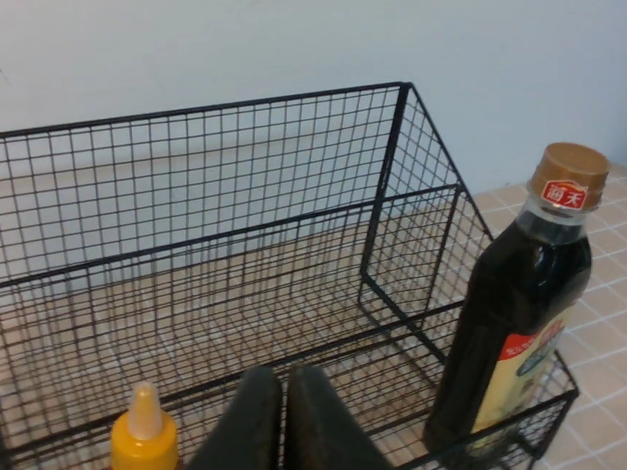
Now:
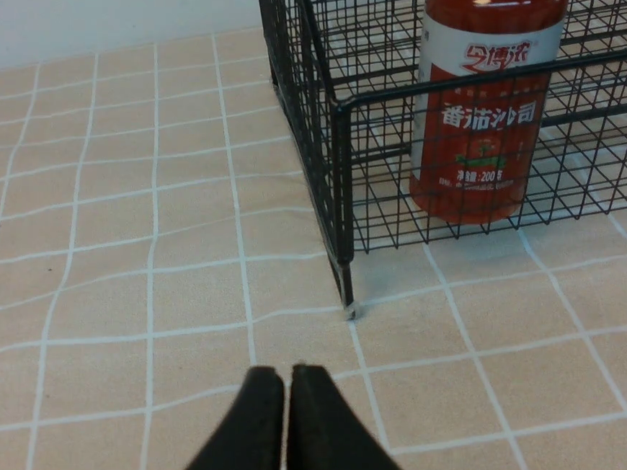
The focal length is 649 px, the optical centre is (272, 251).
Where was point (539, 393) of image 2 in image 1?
out of view
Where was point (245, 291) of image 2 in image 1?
out of view
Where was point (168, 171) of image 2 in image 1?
out of view
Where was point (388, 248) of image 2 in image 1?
out of view
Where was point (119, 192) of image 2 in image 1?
out of view
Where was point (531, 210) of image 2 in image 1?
out of view
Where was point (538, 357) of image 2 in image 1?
out of view
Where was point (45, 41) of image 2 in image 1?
out of view
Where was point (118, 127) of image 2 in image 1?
out of view
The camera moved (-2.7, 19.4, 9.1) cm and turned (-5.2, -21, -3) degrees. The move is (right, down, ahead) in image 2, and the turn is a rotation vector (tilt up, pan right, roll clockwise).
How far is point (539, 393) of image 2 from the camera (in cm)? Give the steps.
In image 1: out of view, so can't triangulate
Depth by eye ≈ 27.7 cm
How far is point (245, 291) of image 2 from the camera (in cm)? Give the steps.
In image 1: out of view, so can't triangulate
Depth by eye ≈ 33.8 cm
